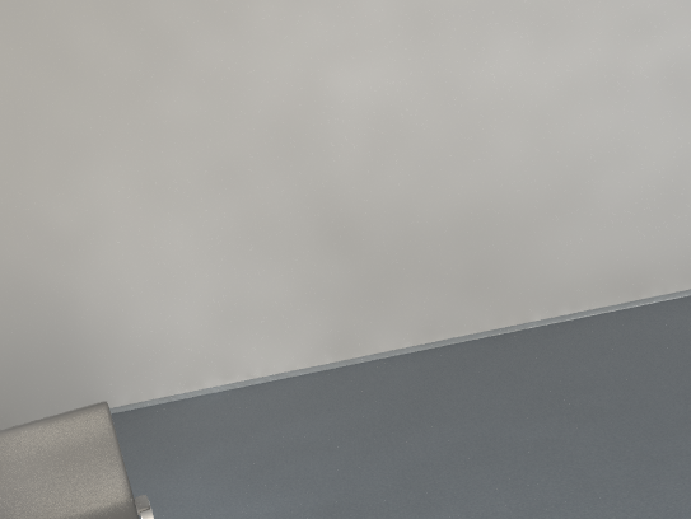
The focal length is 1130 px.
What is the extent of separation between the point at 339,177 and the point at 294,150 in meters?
0.32

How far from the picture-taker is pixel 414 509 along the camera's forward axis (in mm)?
5028

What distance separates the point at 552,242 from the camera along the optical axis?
709 cm

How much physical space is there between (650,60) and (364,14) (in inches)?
67.4

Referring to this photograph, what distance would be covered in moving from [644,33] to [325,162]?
2008mm

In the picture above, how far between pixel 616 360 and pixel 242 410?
7.18 feet

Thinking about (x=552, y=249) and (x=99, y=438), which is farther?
(x=552, y=249)

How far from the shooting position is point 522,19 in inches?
267

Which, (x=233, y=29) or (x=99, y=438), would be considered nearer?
(x=99, y=438)

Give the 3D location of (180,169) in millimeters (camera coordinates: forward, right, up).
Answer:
(6896, -1013, 548)

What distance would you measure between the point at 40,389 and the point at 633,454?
3.85m

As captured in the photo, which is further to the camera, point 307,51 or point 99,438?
point 307,51

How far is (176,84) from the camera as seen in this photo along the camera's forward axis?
679 cm

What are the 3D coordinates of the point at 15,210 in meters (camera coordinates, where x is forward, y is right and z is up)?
(6.91, -2.04, 0.31)

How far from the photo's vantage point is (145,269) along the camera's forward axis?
277 inches

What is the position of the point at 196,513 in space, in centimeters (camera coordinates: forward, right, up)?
(544, -73, -124)

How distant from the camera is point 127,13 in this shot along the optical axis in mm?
6681

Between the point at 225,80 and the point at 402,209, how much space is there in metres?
1.33

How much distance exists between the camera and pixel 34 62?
6.72 meters

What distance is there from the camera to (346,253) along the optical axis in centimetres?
705

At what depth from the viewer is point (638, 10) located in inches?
268
